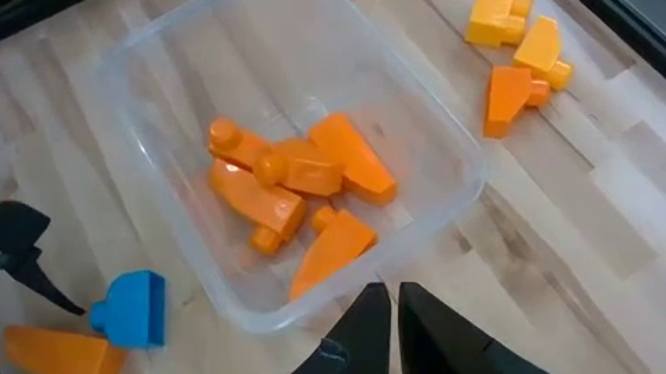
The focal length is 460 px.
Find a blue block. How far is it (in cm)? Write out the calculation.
Location: (129, 314)
Opposite edges: (127, 274), (127, 348)
Size in pixels = 348 - 274 = 74 px
True size: about 6.3 cm
Distance from the camera = focal length * true size / size in pixels = 460 * 6.3 / 74 = 39.2 cm
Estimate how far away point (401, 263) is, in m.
0.414
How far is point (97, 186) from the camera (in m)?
0.465
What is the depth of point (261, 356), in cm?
39.4
